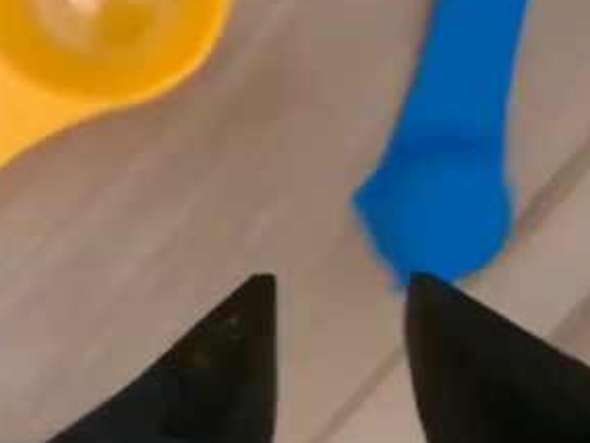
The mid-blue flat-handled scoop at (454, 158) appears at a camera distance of 228 mm.
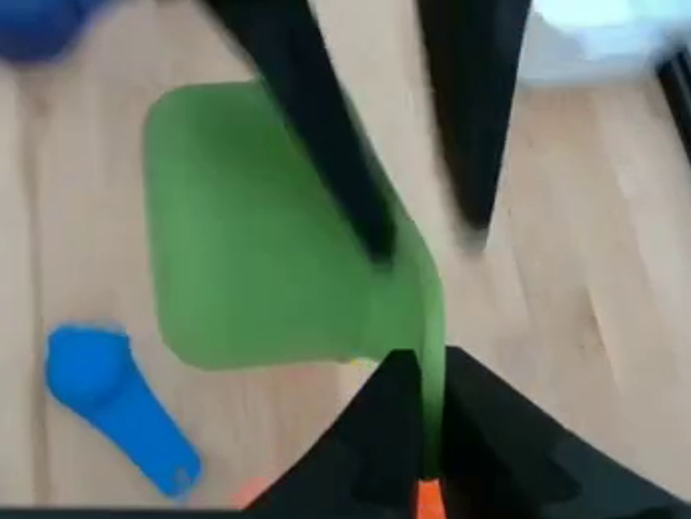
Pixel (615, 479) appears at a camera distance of 62 mm.
